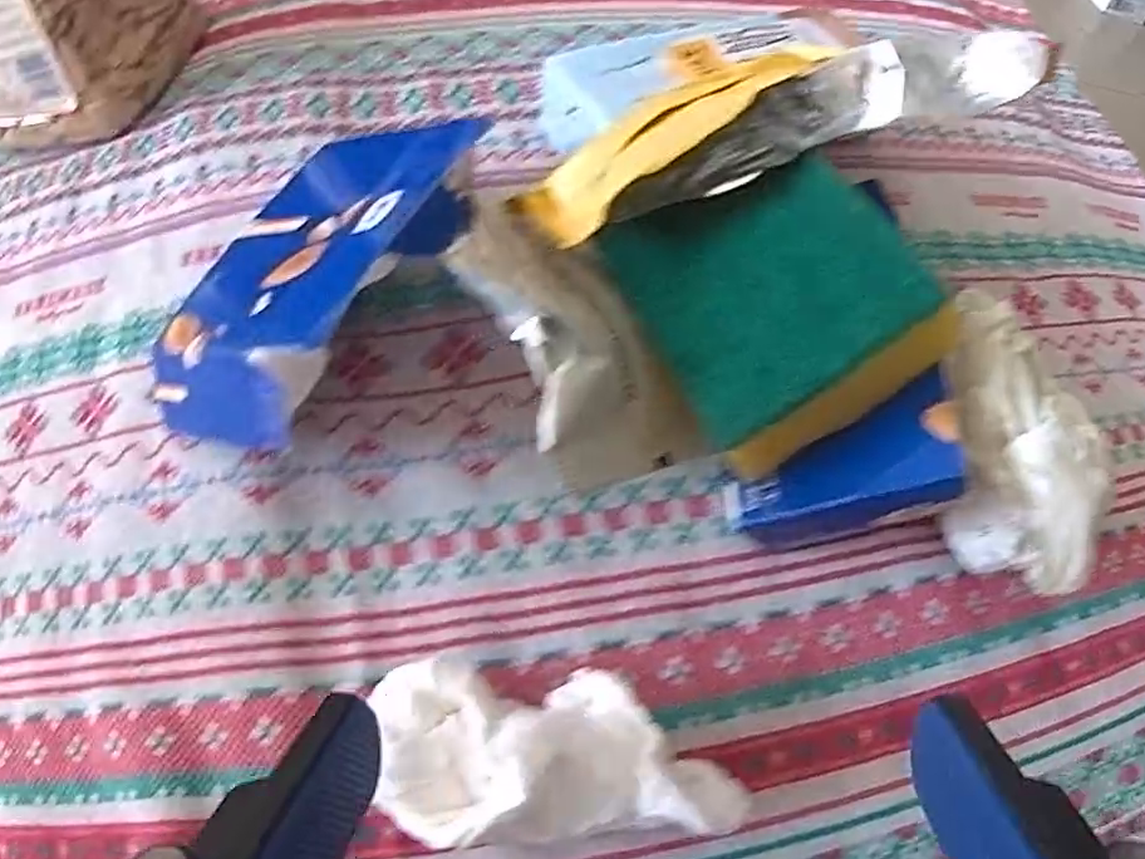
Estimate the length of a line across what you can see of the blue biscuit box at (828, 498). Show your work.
Real size ≈ 5.6 cm
Endpoints: (756, 539), (957, 426)
Apparent size = √((957 − 756)² + (539 − 426)²) = 231 px
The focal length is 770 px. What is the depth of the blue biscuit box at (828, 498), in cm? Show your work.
Depth = focal length × real size ÷ apparent size = 770 × 5.6 ÷ 231 = 18.7 cm
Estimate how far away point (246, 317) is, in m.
0.164
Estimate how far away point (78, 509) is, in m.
0.176
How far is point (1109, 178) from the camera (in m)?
0.302
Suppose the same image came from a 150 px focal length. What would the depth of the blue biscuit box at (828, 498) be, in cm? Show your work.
Depth = focal length × real size ÷ apparent size = 150 × 5.6 ÷ 231 = 3.6 cm
